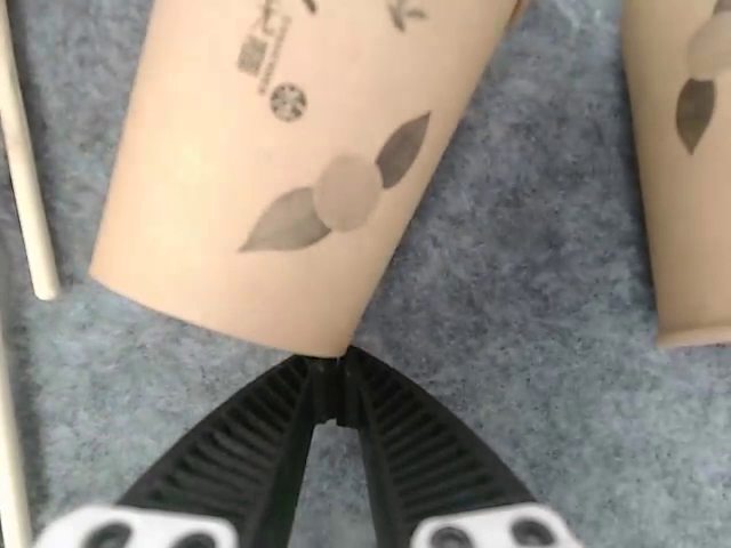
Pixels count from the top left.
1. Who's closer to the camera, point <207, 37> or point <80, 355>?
point <207, 37>
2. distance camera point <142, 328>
13.6 cm
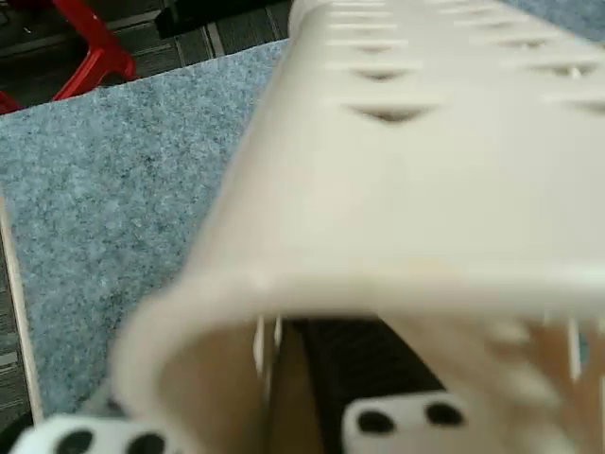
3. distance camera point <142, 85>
22.9 cm
